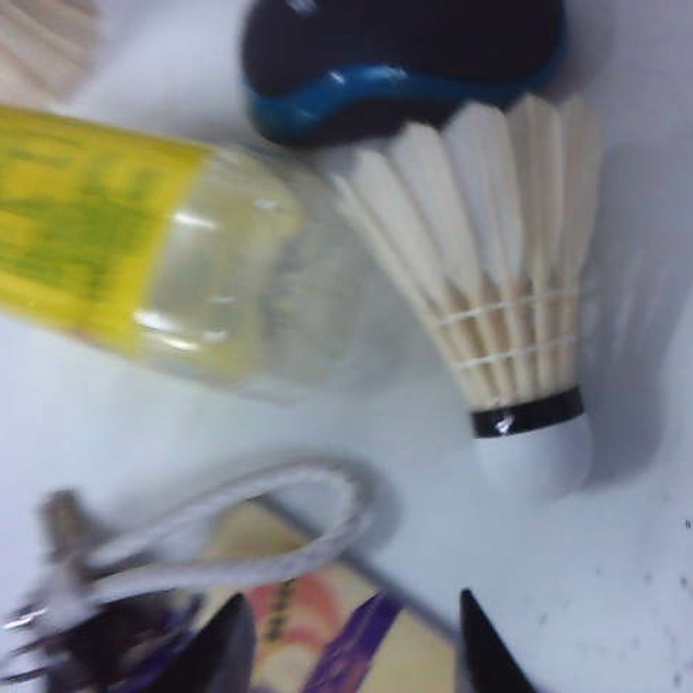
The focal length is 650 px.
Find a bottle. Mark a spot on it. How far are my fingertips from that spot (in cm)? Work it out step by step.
Where the fingertips would meet: at (358, 600), depth ≈ 9.6 cm
Bottle: at (207, 263), depth ≈ 14.6 cm
Forward = object depth − fingertip depth = 14.6 − 9.6 = 5.0 cm
Right of the fingertips ≈ -3.8 cm
Down from the fingertips ≈ -5.5 cm
Distance = √(forward² + right² + down²) = √(5.0² + (-3.8)² + (-5.5)²) = 8.3 cm
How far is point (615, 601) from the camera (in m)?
0.154
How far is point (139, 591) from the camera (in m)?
0.164
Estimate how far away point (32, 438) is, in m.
0.211
